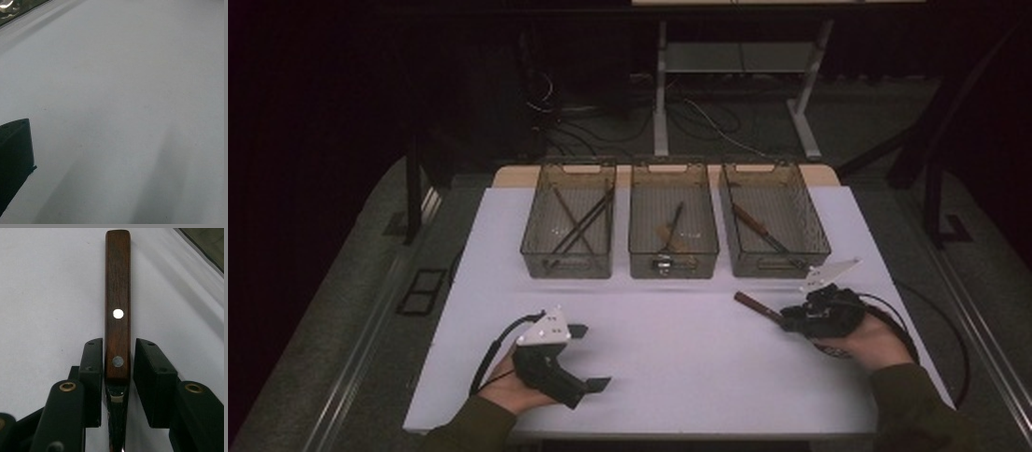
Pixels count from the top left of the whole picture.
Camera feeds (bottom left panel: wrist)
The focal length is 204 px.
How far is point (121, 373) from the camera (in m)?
0.087
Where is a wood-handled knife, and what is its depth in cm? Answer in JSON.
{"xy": [118, 298], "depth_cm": 9.4}
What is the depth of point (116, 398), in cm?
8.3
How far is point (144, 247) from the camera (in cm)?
13.7
